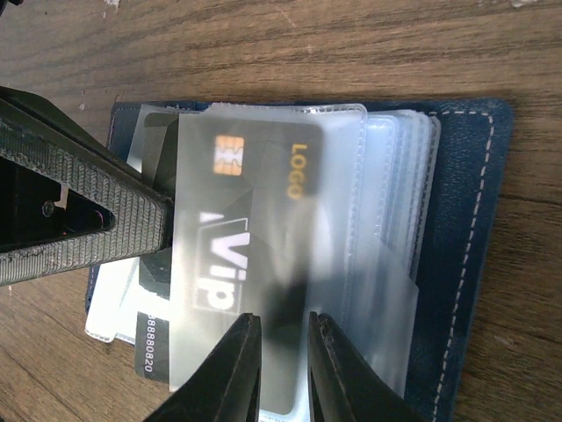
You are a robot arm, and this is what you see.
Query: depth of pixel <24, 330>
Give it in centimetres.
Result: 20.7
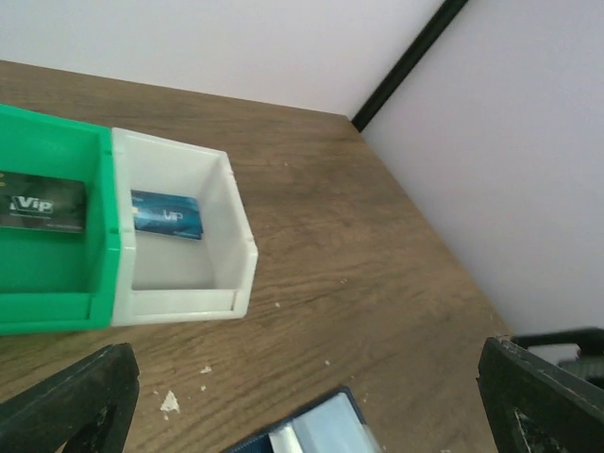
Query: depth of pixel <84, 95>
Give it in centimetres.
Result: 47.4
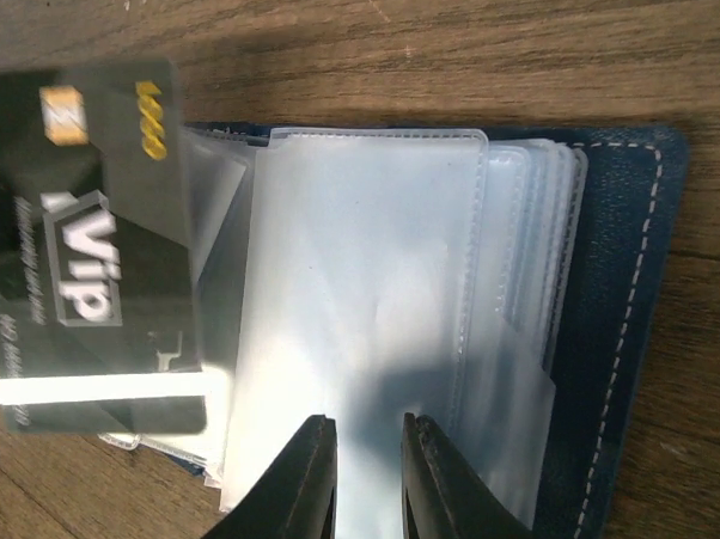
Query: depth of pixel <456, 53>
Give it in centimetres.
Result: 10.5
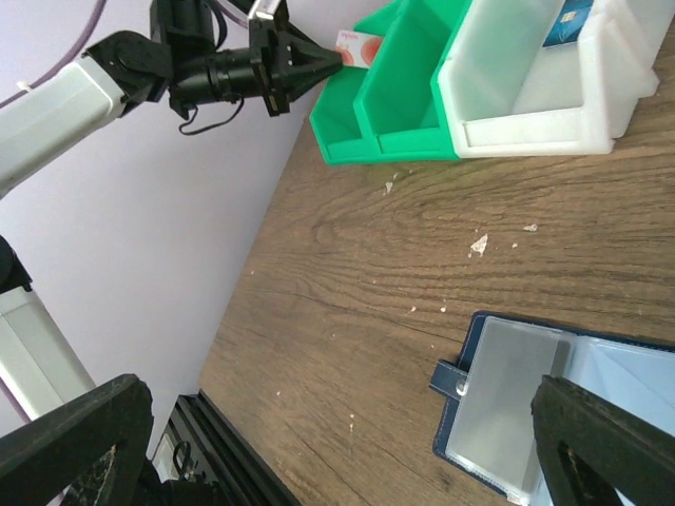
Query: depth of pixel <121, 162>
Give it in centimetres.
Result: 68.5
